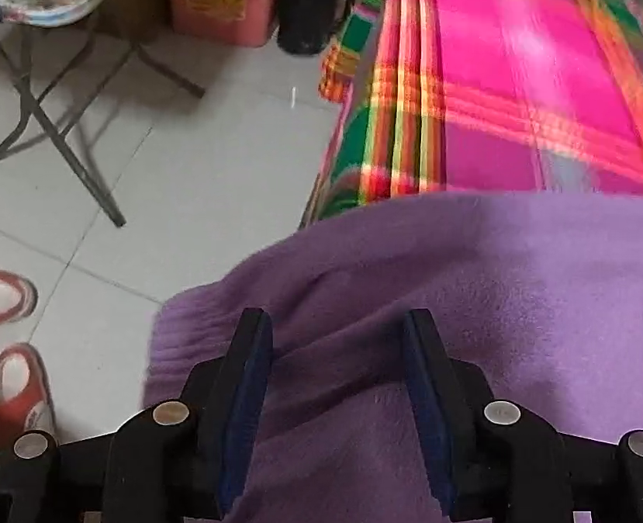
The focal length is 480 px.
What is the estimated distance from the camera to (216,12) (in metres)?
1.103

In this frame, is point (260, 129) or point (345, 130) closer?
point (345, 130)

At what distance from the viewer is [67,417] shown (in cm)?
72.6

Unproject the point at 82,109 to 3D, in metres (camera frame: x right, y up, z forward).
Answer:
(-0.584, 0.351, 1.015)

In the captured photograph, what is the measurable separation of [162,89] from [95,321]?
23.90 inches

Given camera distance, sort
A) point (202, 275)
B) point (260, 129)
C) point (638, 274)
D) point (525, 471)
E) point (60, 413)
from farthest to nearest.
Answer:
point (260, 129) > point (202, 275) > point (60, 413) > point (638, 274) > point (525, 471)

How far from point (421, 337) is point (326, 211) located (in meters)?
0.070

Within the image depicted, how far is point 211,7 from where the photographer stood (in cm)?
109.2

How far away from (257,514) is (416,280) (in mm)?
76

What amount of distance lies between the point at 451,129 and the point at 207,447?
5.96 inches

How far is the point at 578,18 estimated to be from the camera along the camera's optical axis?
25.5 centimetres

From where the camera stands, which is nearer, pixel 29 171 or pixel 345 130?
pixel 345 130

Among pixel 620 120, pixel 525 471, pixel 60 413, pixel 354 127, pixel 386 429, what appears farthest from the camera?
pixel 60 413

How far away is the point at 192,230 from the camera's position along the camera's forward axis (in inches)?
36.77

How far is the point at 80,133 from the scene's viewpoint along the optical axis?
3.274ft

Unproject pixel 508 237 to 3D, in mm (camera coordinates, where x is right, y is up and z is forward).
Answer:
(58, 7, 141)

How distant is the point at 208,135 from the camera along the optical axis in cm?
104.7

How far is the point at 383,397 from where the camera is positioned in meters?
0.115

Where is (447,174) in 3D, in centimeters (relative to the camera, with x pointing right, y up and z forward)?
(4.6, 3.1, 16.8)

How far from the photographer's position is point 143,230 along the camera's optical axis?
3.007ft

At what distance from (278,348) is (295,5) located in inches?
45.97

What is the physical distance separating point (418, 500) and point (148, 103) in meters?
1.143

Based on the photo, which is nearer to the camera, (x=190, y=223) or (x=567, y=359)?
(x=567, y=359)
